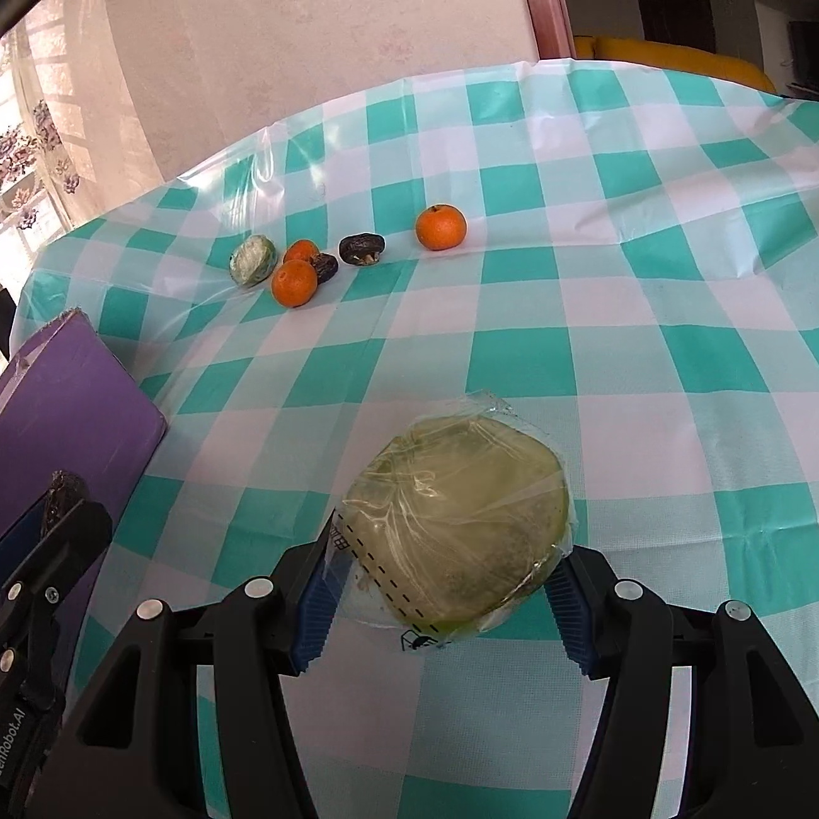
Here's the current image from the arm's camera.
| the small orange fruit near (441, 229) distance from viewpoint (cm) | 30 |
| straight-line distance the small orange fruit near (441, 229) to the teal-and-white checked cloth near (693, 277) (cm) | 21 |
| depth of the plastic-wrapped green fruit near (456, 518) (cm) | 9 |
